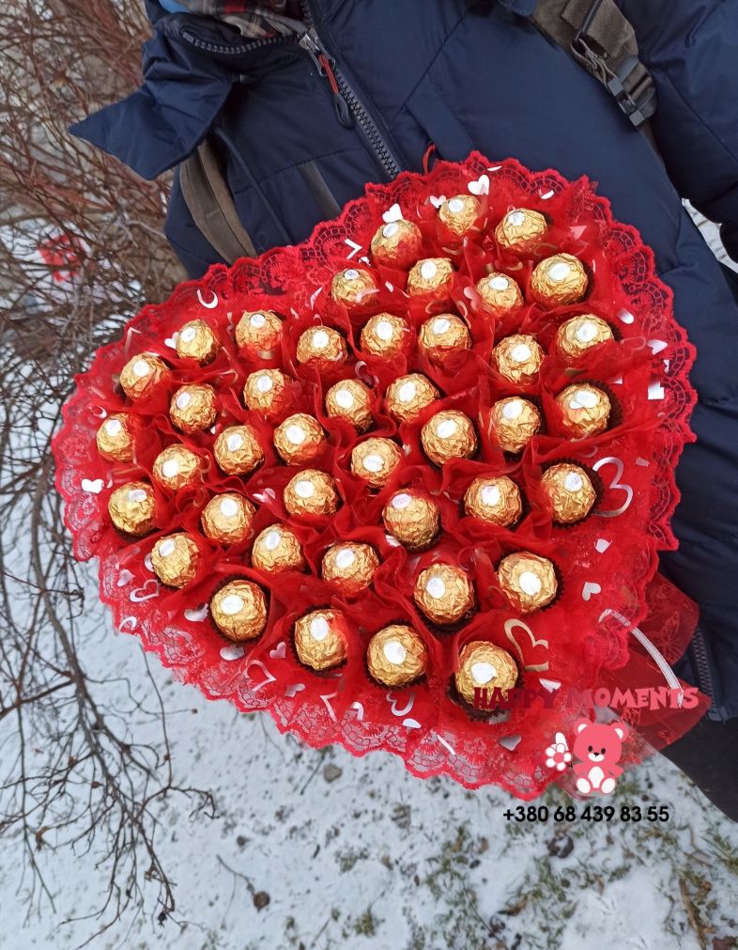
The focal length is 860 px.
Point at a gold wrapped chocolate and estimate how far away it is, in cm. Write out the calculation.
Location: (239, 610)
Endpoints: (233, 581), (245, 639)
Apparent span = √((245 - 233)² + (639 - 581)²) = 59 px
Real span ≈ 3.1 cm
Distance = focal length · real span / apparent span = 860 · 3.1 / 59 = 45.2 cm
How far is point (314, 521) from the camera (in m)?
0.453
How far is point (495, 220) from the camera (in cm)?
48.6
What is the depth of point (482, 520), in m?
0.425
